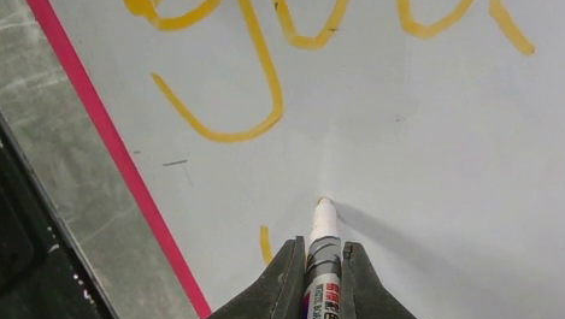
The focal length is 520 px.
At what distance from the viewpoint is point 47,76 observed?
388mm

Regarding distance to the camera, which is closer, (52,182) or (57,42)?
(57,42)

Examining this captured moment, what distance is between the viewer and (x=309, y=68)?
0.17 meters

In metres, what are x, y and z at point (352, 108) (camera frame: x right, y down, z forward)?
(0.023, -0.016, 0.170)

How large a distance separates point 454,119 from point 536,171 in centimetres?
3.6

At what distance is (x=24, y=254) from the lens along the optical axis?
351 mm

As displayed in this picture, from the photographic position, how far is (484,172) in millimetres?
175

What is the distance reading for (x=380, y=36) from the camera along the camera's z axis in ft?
0.52

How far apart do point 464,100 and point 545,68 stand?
1.04 inches

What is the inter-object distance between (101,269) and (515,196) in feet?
0.86

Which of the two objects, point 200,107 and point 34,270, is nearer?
point 200,107

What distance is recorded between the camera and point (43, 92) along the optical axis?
38.6 centimetres

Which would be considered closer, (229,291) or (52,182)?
(229,291)

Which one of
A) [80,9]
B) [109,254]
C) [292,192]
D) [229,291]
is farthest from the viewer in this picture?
[109,254]

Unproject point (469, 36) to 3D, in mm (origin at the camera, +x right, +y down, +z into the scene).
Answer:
(57, -37, 155)

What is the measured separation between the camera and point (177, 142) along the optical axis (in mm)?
183

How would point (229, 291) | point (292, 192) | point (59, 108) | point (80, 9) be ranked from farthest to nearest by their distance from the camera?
point (59, 108)
point (229, 291)
point (292, 192)
point (80, 9)

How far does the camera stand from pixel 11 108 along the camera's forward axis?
1.281 feet

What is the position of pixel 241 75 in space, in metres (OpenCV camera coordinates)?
(-0.012, -0.026, 0.169)

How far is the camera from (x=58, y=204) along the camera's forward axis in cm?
36.3

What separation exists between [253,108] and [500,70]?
0.08 metres

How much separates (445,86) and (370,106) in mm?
25

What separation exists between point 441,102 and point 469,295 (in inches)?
3.36
